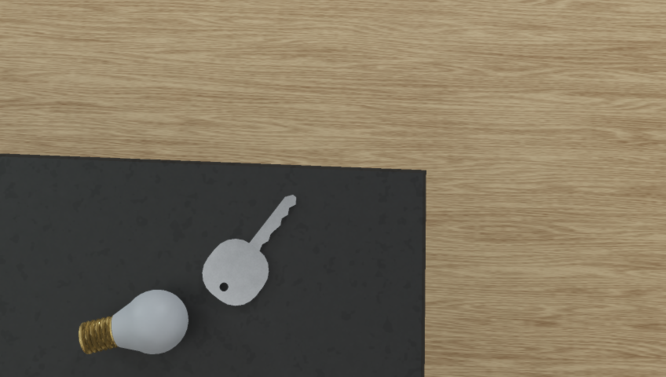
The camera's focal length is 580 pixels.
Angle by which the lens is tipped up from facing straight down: 10°
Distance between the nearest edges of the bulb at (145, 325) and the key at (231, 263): 0.5 inches
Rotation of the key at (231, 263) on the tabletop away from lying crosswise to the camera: 53°
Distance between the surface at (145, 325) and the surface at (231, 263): 1.8 inches
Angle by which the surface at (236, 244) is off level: 0°
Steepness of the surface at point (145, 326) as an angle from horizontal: 6°
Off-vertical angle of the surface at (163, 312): 57°
